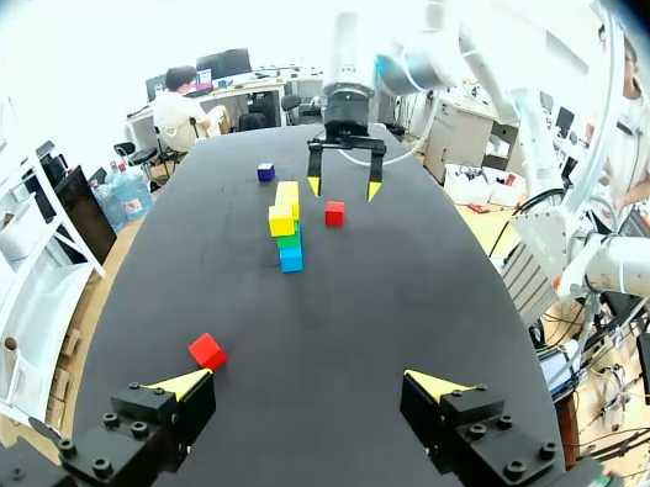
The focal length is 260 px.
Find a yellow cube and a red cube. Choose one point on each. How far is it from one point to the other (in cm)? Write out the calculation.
Yellow cube: at (279, 215), depth ≈ 32.6 cm
Red cube: at (205, 348), depth ≈ 27.8 cm
Gap across the image ≈ 18.2 cm
Depth gap = 32.6 - 27.8 = 4.8 cm
Straight-line distance = √(gap across the image² + depth gap²) = √(18.2² + 4.8²) = 18.8 cm
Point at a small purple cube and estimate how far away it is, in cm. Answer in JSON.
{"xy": [265, 174], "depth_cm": 54.3}
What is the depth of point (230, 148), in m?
0.716
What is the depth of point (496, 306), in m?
0.321
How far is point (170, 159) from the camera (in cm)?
224.6
